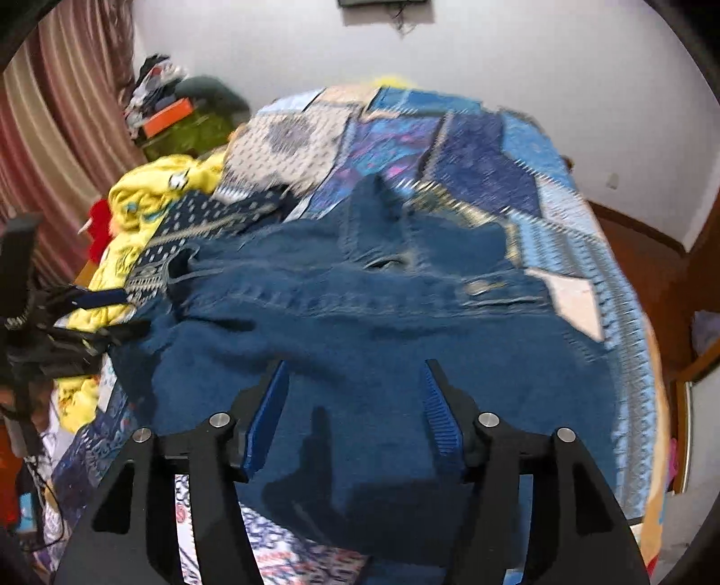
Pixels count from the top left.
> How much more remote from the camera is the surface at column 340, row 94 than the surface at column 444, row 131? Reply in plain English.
From the camera, the surface at column 340, row 94 is more distant than the surface at column 444, row 131 by 13.4 centimetres.
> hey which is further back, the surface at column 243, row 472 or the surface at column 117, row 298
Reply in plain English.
As for the surface at column 243, row 472 and the surface at column 117, row 298, the farther away is the surface at column 117, row 298.
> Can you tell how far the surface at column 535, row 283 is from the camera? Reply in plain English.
The range from the camera to the surface at column 535, row 283 is 20.7 centimetres.
